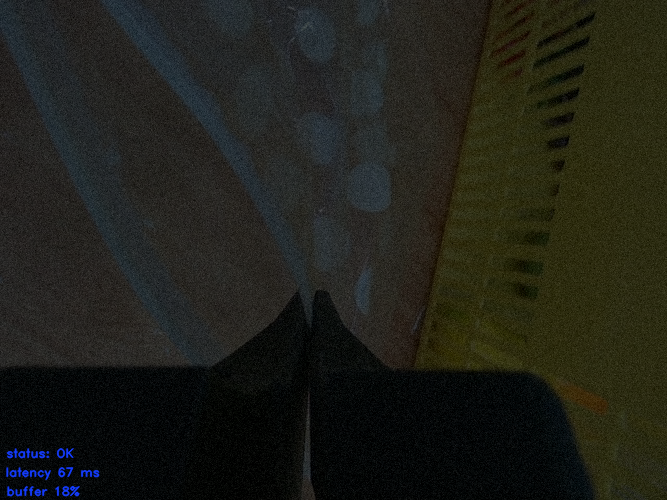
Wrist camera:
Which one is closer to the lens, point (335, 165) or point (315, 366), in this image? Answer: point (315, 366)
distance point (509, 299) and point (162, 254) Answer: 217mm
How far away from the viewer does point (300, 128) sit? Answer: 280mm
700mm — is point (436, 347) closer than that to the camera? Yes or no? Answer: yes
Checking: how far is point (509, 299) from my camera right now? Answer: 254mm
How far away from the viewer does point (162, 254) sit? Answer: 247mm
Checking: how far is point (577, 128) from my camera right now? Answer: 233mm
